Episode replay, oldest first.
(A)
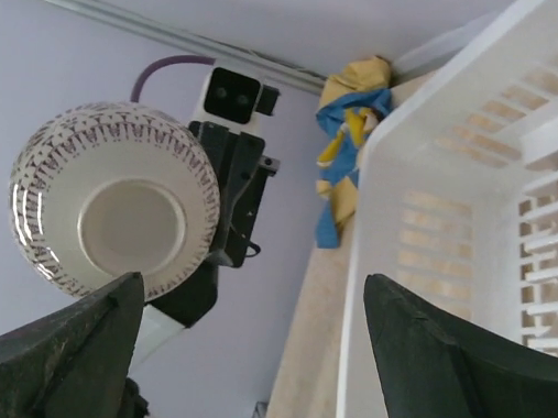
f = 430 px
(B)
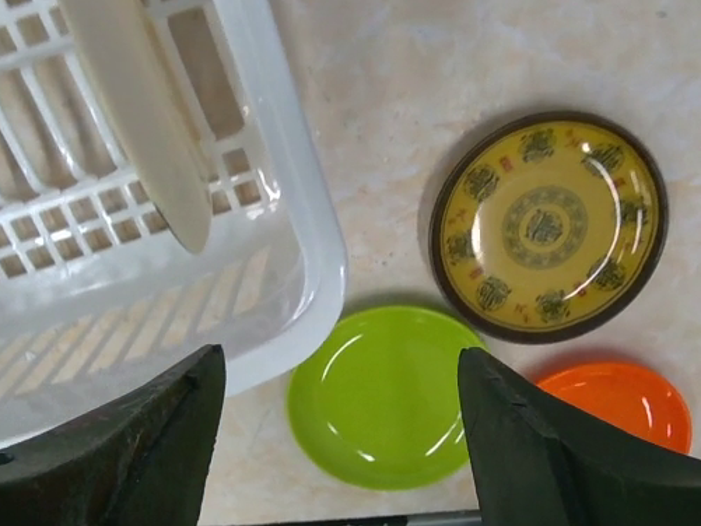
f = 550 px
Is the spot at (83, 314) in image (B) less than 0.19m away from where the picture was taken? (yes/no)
no

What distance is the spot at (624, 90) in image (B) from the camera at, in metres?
Looks like 0.330m.

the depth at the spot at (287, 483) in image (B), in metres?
I'd estimate 0.423m.

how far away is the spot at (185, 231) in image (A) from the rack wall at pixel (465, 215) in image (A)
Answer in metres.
I get 0.307m.

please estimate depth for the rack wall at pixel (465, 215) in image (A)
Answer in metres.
I'd estimate 0.415m.

